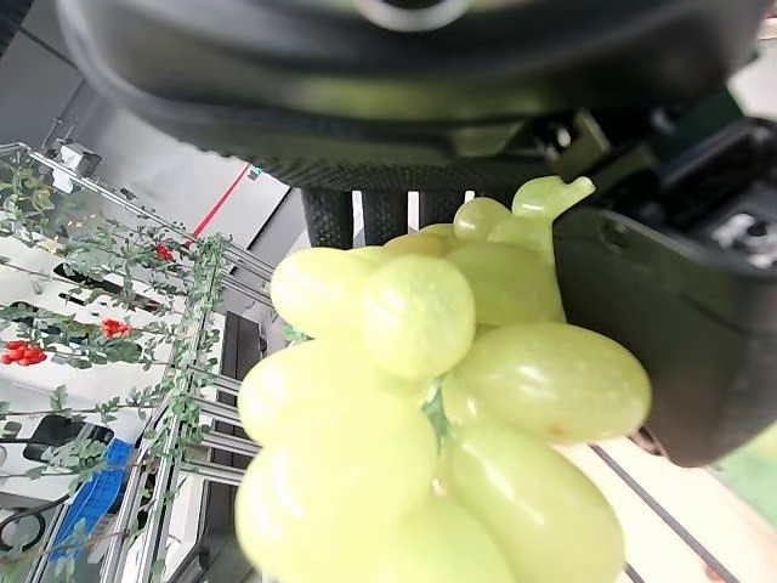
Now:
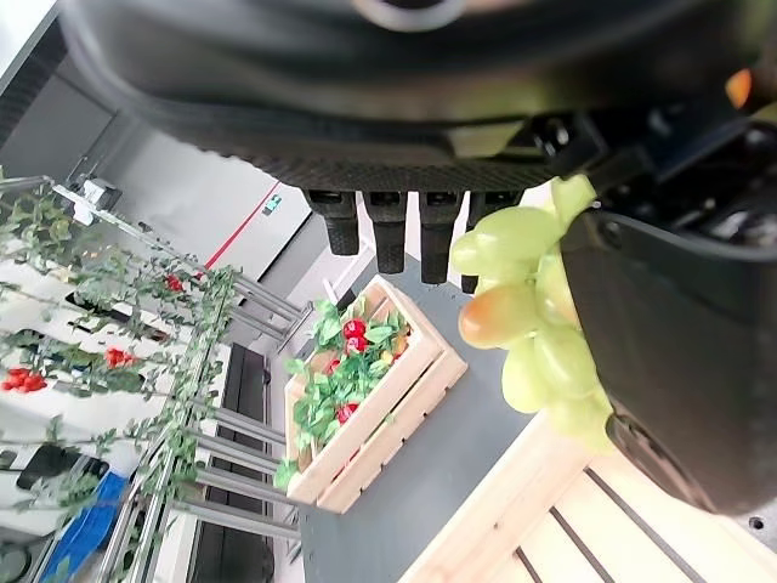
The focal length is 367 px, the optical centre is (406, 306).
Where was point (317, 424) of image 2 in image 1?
hidden
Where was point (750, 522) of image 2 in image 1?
[713, 468]
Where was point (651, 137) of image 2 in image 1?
on the gripper
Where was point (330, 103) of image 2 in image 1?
on the gripper
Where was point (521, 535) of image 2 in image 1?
hidden
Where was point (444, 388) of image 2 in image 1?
hidden
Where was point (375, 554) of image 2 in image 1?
hidden
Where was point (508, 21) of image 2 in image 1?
on the gripper
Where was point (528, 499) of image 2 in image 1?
hidden
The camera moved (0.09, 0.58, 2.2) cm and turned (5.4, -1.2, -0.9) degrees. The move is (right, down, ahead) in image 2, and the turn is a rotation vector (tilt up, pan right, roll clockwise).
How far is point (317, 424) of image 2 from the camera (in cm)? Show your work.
Match in image 1: hidden, so can't triangulate
Depth by eye: about 80.9 cm
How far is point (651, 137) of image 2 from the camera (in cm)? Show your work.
Match in image 1: it moves with the camera, so can't triangulate
Depth by eye: about 5.7 cm
